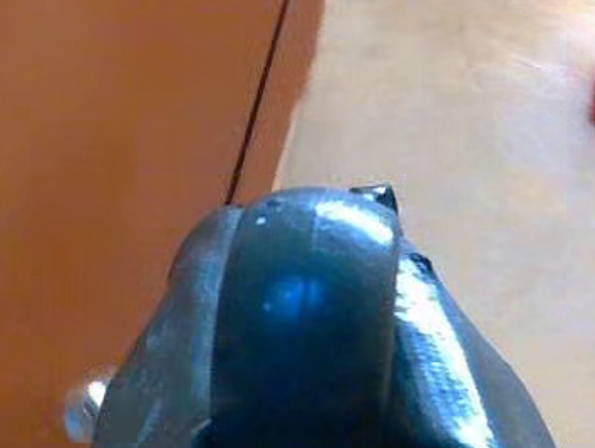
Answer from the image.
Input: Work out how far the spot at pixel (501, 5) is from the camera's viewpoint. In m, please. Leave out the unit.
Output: 0.651
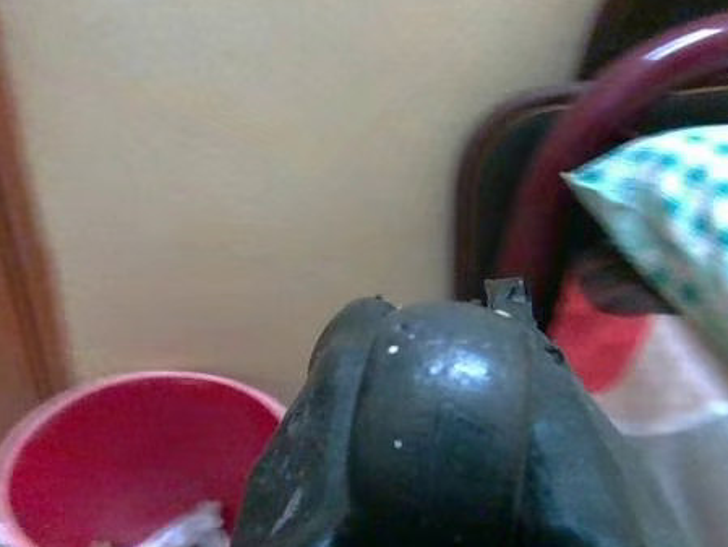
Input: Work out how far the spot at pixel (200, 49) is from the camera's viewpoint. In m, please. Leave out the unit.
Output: 0.570
